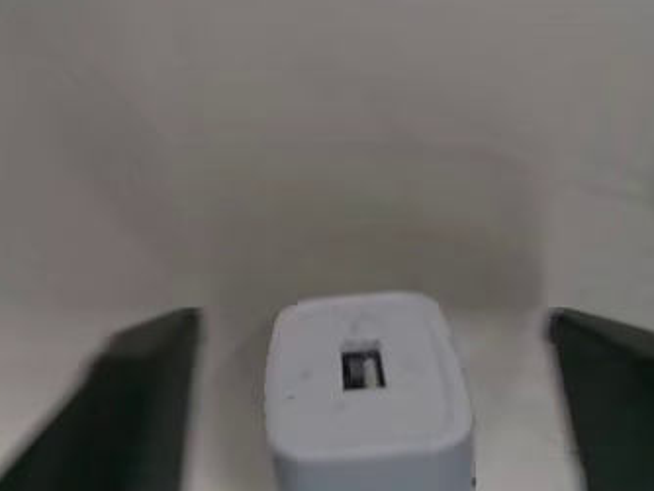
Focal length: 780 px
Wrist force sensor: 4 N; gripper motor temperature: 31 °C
Checking: how far is point [314, 357] from my camera right now, in inches?
=> 3.7 inches
The white charger located at [369, 468] is how far from point [85, 388], in inches?
=> 1.2 inches
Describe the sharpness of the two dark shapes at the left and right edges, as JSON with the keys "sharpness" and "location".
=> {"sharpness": "blurry", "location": "left and right edges"}
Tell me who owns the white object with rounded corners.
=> I can't tell who owns it from a photo.
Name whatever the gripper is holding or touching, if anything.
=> Nothing, as far as can be seen.
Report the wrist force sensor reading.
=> 4 N
i need the depth for the white charger located at [369, 468]
I need it in inches.
=> 3.3 inches
